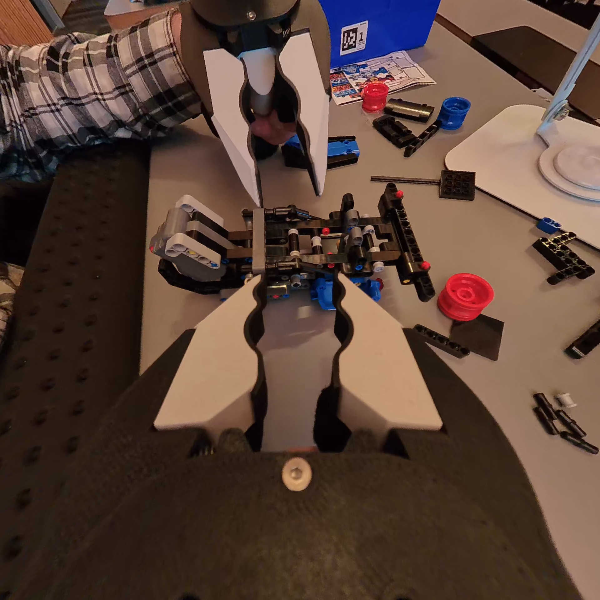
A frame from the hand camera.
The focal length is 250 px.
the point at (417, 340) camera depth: 8.8 centimeters
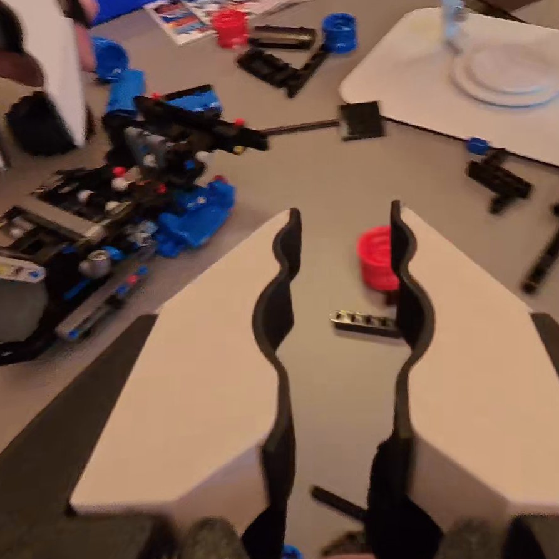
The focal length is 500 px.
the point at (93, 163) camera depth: 38.1 centimeters
